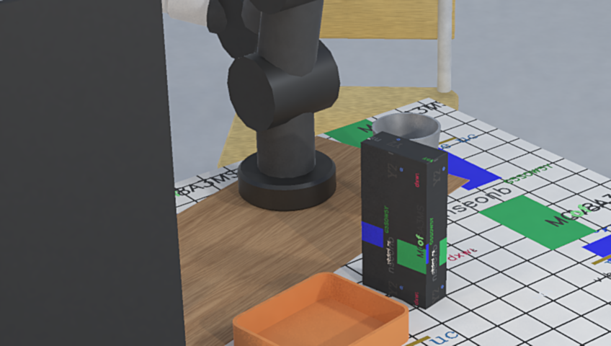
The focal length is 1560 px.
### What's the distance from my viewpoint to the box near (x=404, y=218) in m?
1.66 m

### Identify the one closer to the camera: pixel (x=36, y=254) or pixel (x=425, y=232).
Pixel (x=36, y=254)

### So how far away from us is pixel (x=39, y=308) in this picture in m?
1.35 m

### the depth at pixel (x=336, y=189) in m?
1.95 m

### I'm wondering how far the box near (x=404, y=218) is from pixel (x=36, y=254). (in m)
0.47 m

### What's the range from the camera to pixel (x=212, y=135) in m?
4.11 m

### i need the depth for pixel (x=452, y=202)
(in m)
1.91 m

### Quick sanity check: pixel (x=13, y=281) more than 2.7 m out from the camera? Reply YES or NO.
NO

